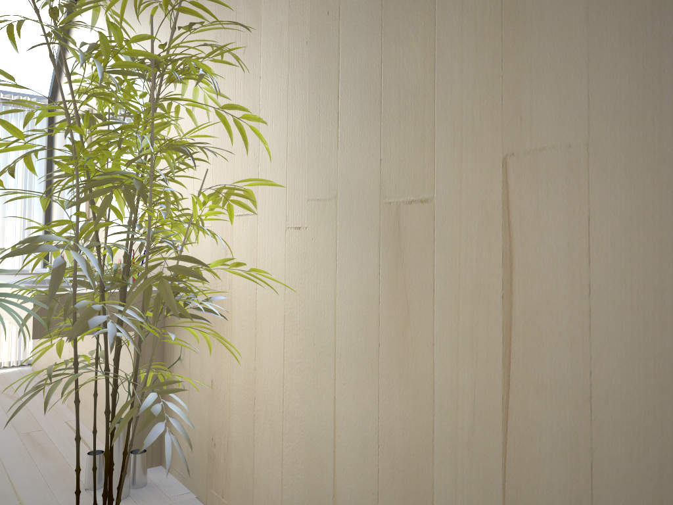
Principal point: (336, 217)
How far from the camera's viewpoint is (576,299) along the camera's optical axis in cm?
102

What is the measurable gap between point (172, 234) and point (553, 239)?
39.2 inches

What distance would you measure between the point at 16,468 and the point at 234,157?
1705 mm

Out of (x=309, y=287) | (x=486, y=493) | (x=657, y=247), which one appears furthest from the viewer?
(x=309, y=287)

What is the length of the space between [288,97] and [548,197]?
986 millimetres

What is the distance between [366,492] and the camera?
1451 mm

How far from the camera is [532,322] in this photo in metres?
1.09

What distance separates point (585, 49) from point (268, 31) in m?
1.18

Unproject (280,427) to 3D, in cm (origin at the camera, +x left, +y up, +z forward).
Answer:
(17, -64, 179)

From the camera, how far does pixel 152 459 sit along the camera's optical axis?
8.36ft

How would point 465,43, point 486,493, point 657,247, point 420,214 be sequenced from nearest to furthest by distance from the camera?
point 657,247
point 486,493
point 465,43
point 420,214

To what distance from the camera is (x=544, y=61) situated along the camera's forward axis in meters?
1.09

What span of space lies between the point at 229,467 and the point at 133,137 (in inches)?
47.3

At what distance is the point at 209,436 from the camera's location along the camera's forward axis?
219cm

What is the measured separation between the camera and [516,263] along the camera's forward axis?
1.12m

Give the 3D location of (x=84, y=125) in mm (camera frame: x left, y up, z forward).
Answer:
(541, 198, 1248)

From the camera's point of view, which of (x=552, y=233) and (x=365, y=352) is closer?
(x=552, y=233)

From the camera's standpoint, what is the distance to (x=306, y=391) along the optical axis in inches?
66.2

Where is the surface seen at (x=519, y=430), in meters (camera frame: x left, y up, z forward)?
(-0.35, -0.40, 1.10)

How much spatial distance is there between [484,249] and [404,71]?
0.49 m

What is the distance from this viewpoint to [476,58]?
1221 mm

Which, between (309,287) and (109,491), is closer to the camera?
(109,491)

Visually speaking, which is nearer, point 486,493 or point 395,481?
point 486,493
